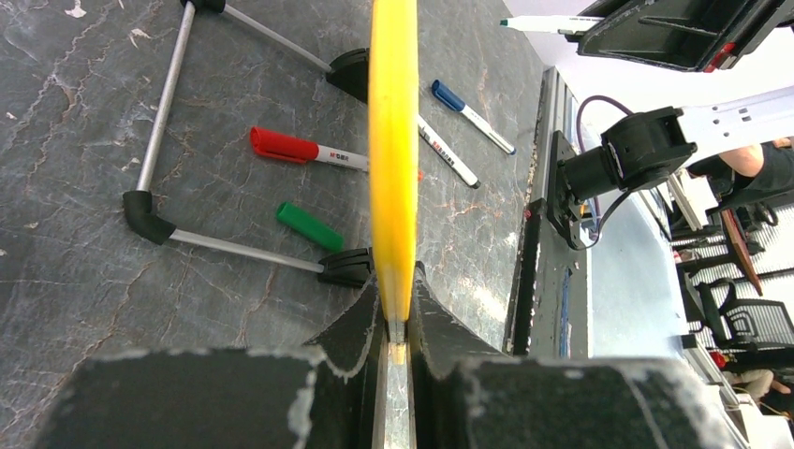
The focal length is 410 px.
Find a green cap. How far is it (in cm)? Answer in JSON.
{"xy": [290, 214], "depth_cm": 22.7}
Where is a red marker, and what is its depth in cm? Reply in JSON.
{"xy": [273, 145], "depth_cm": 23.2}
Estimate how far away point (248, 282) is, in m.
0.204
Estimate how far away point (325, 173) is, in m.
0.264
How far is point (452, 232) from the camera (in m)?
0.348
